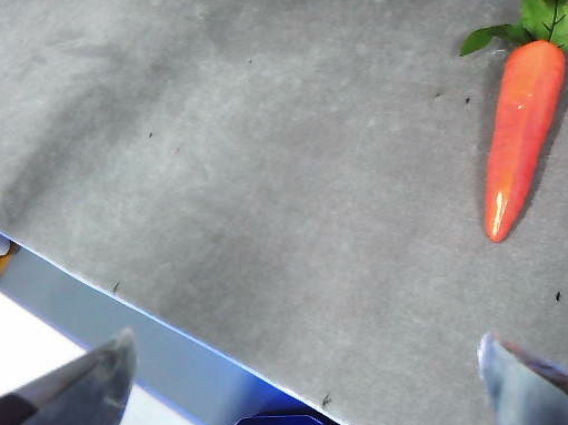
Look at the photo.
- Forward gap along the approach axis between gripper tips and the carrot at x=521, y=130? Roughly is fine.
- 9 inches.
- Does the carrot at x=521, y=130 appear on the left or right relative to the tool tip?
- Right.
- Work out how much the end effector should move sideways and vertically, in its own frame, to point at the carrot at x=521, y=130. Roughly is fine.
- Right: 5 inches, up: 1 inch.
